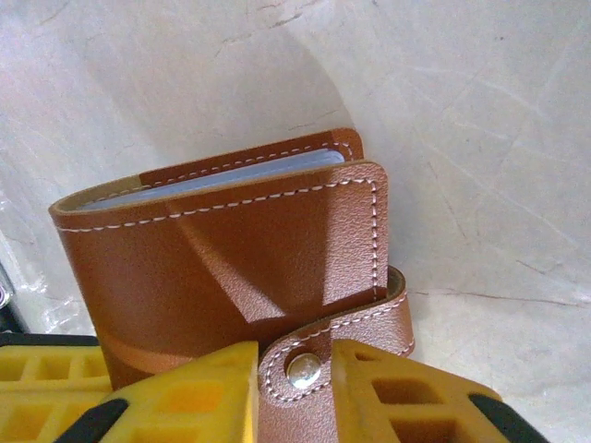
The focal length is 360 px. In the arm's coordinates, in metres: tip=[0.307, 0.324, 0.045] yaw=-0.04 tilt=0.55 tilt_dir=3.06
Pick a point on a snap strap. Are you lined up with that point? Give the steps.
Snap strap: pixel (355, 327)
Spot straight below the gripper: (297, 359)
Offset right in the image ≈ 0.012 m
Offset up in the image ≈ 0.008 m
Image right, in the arm's axes = (cos(yaw), sin(yaw)) = (cos(-0.04), sin(-0.04)) = (0.999, -0.040)
Image up, in the arm's axes = (-sin(yaw), cos(yaw)) = (0.040, 0.999)
Move = offset right × image right + offset up × image up = 0.012 × (0.999, -0.040) + 0.008 × (0.040, 0.999) = (0.012, 0.008) m
New position = tip + move = (0.307, 0.324) + (0.012, 0.008) = (0.319, 0.332) m
Distance to move = √(0.012² + 0.008²) = 0.014 m
Lined up (within 0.02 m)? 0.014 < 0.02, so yes
